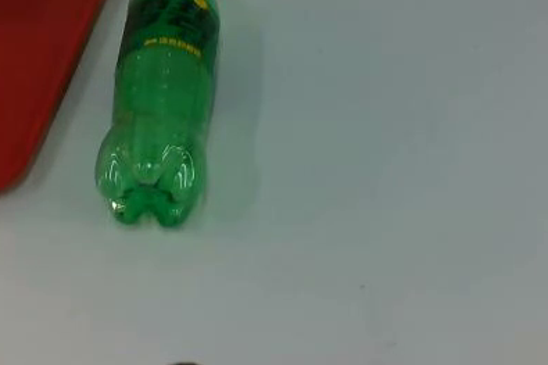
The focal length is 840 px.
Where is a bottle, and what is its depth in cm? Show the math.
Location: (151, 158)
Edge pixels: (116, 74), (212, 83)
Apparent span = √((212 - 116)² + (83 - 74)²) = 96 px
Actual span ≈ 5.8 cm
Distance from the camera = focal length × actual span / apparent span = 840 × 5.8 / 96 = 50.8 cm
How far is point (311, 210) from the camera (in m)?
0.497
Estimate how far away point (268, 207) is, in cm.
49.8
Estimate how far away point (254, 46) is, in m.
0.593
